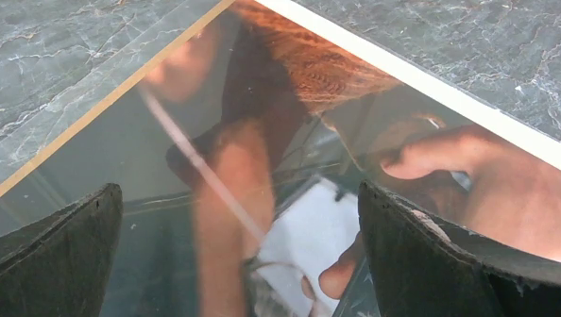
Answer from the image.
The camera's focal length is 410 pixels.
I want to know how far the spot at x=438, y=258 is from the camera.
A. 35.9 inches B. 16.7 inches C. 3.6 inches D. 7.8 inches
C. 3.6 inches
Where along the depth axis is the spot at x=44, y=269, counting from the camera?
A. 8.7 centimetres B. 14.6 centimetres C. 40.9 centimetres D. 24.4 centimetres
A. 8.7 centimetres
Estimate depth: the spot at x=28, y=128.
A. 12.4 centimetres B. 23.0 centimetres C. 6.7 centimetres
B. 23.0 centimetres
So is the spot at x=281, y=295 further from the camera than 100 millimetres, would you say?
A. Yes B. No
A. Yes
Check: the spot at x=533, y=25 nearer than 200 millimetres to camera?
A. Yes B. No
B. No
